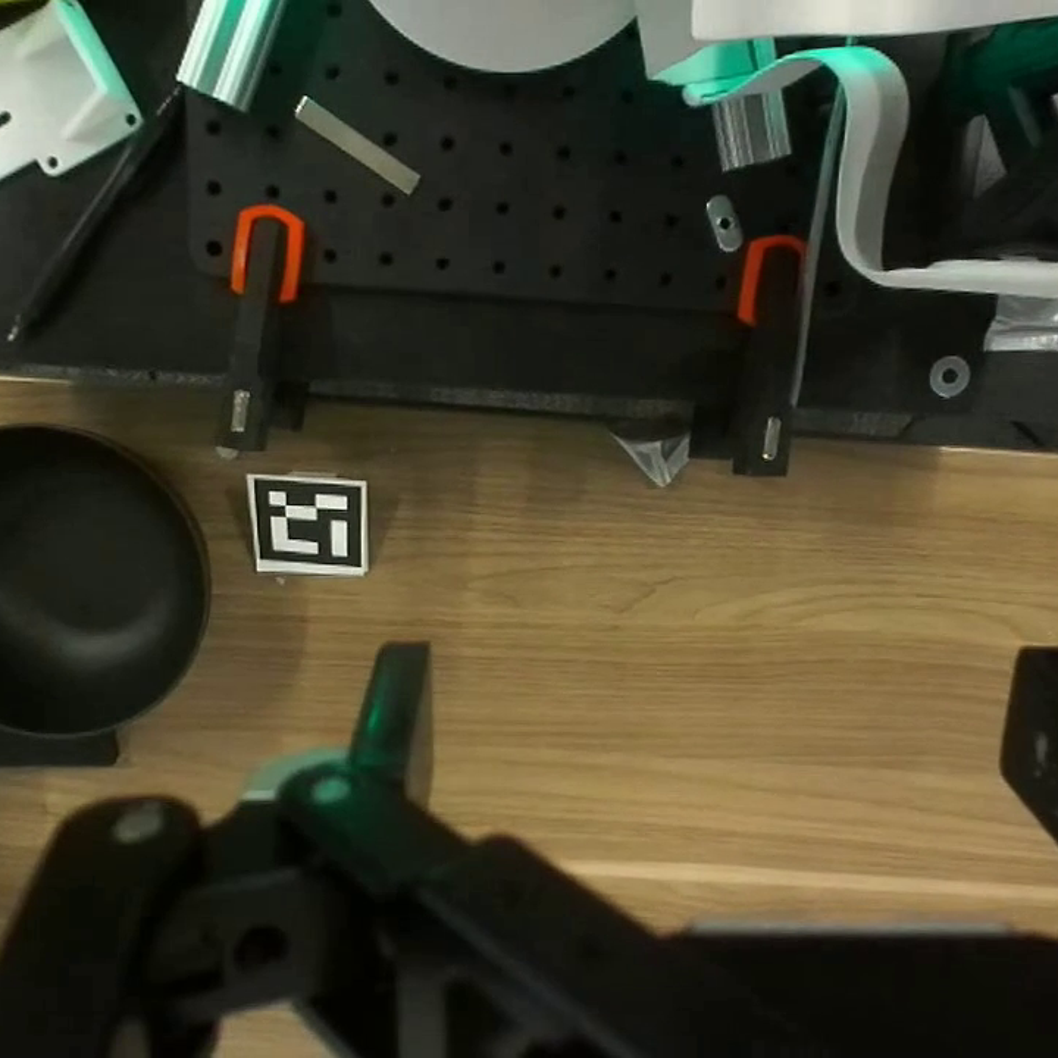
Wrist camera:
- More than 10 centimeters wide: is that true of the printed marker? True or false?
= False.
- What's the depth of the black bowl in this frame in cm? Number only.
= 62.8
